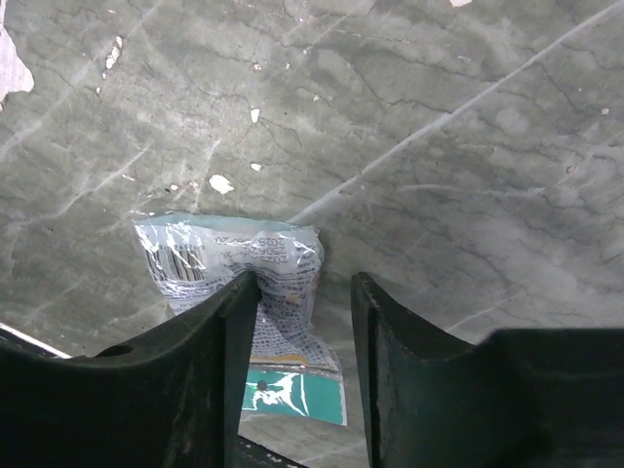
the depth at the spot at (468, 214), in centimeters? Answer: 13.2
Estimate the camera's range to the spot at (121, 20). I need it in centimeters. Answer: 11.6
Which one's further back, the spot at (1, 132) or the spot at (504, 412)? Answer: spot at (1, 132)
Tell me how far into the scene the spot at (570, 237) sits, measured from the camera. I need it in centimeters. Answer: 13.1
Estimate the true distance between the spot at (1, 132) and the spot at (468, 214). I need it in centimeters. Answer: 17.2
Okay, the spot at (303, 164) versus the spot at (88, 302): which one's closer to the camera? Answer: spot at (303, 164)
